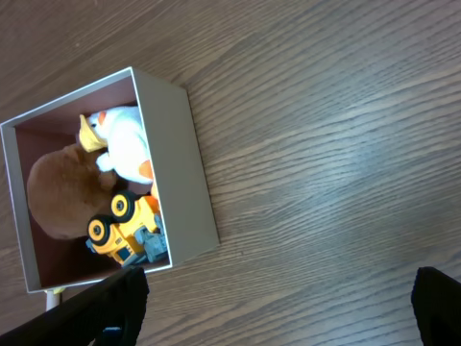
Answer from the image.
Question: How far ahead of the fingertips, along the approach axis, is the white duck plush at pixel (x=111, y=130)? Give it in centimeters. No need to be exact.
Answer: The fingertips would come level with the white duck plush at pixel (x=111, y=130) after a forward move of 25 centimetres.

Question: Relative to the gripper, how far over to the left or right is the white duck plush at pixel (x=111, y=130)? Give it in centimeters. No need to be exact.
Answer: To line the gripper up with the white duck plush at pixel (x=111, y=130), it needs to move 18 centimetres to the left.

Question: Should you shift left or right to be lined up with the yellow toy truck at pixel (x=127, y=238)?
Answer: The lateral correction needed for the yellow toy truck at pixel (x=127, y=238) is to the left.

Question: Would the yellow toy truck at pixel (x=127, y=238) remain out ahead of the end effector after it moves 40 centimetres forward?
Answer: no

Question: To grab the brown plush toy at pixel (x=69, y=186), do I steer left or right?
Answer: To bring the tool in line with the brown plush toy at pixel (x=69, y=186), nudge it left.

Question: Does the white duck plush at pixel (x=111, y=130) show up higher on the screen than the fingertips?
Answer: Yes.

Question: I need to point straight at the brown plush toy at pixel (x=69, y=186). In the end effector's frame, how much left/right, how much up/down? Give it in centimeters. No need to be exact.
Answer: The in-plane displacement from the gripper axis to the brown plush toy at pixel (x=69, y=186) amounts to 23 centimetres to the left and 9 centimetres down.

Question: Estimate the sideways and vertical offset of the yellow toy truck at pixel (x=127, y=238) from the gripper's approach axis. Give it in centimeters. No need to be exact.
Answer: The in-plane displacement from the gripper axis to the yellow toy truck at pixel (x=127, y=238) amounts to 16 centimetres to the left and 13 centimetres down.

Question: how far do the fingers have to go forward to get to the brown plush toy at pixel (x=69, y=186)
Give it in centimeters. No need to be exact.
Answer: The brown plush toy at pixel (x=69, y=186) lies ahead of the gripper tips, along the gripper axis, by 23 centimetres.

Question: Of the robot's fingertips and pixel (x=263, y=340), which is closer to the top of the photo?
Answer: The robot's fingertips are nearer the top of the photo than pixel (x=263, y=340).

